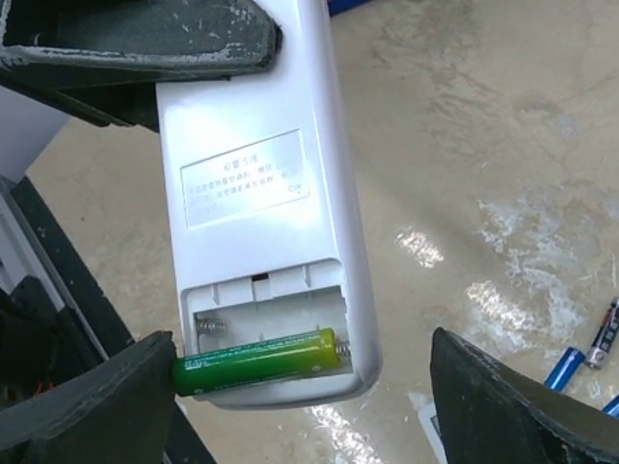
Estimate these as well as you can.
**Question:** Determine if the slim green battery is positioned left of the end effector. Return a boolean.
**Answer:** True

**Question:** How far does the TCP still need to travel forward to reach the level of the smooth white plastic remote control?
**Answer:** About 0.025 m

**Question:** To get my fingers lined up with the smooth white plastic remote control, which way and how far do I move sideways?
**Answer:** Left 0.010 m

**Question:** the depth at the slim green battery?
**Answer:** About 0.134 m

